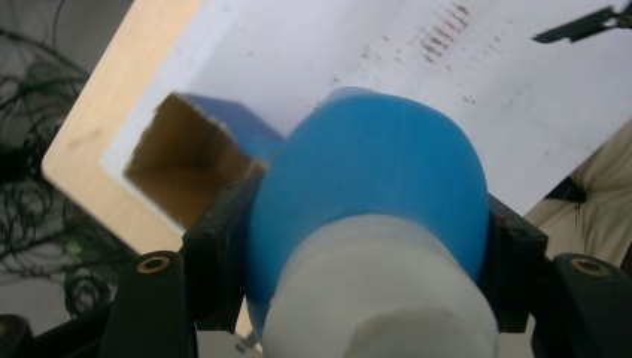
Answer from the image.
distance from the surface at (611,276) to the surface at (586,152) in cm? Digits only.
44.9
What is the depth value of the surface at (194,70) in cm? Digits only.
44.0
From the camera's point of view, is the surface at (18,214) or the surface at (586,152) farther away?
surface at (18,214)
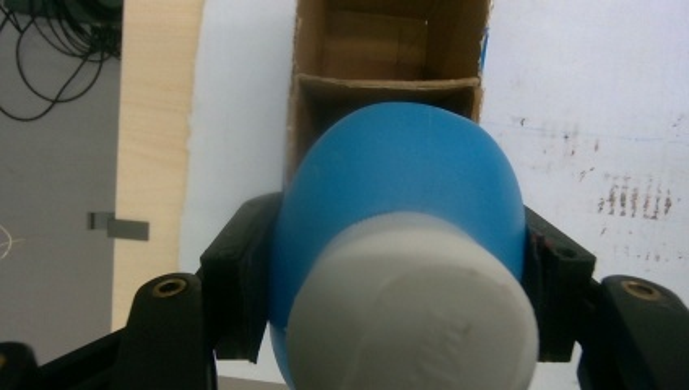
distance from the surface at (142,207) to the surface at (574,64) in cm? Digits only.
45.5
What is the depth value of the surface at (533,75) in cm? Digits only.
34.0
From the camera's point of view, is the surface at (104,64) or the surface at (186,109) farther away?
surface at (104,64)
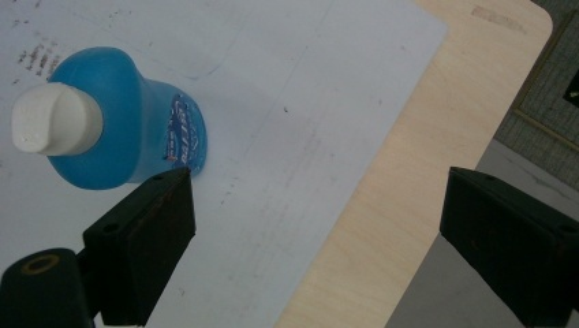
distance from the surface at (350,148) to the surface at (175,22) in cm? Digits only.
23.6
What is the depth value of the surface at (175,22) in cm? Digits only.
32.2
